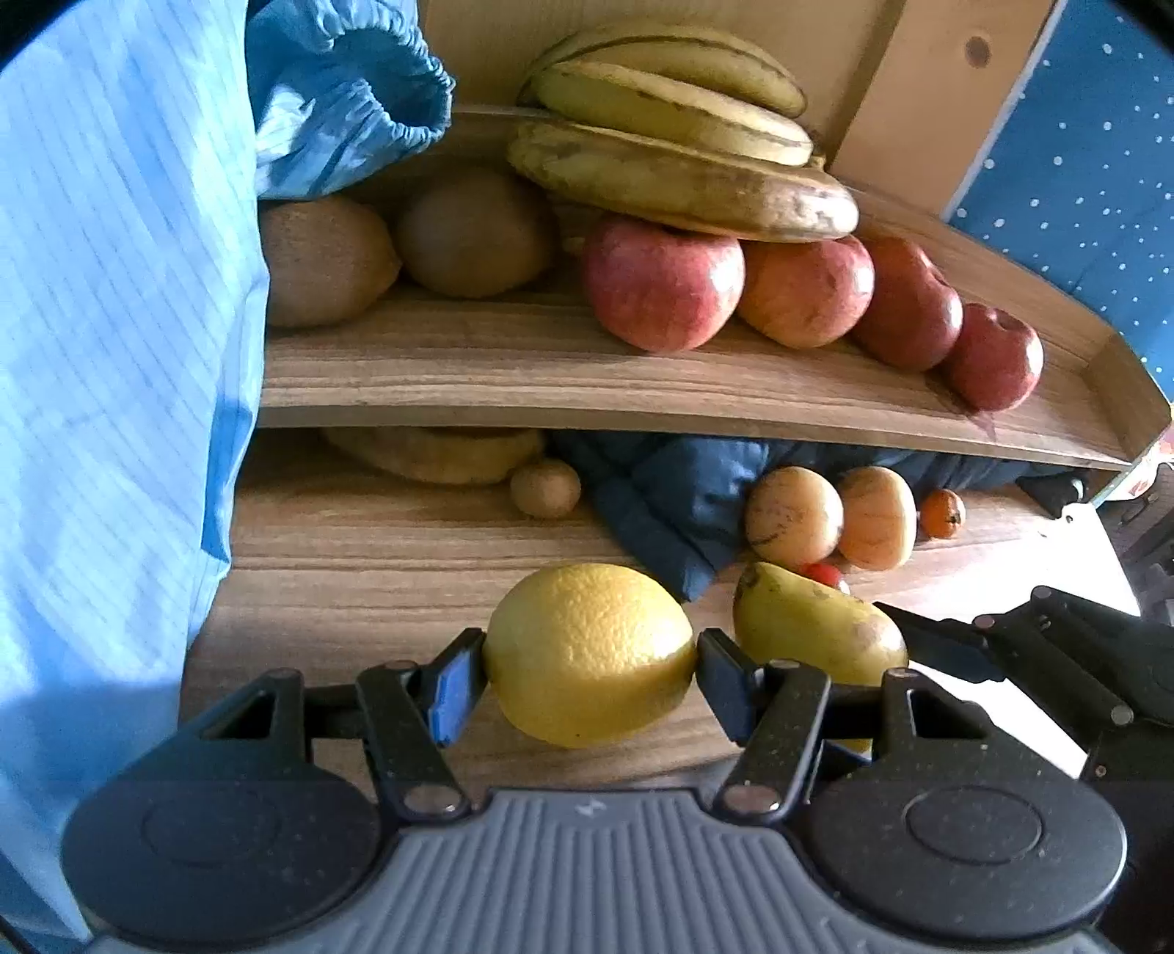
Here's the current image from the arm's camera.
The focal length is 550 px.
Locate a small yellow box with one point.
small yellow box not visible

At which pixel can you see a yellow lemon, and how far away, in cm?
(589, 650), 12.5 cm

Is a dark blue cloth visible? True or false?
true

Where in the image can you see a small brown fruit?
(545, 487)

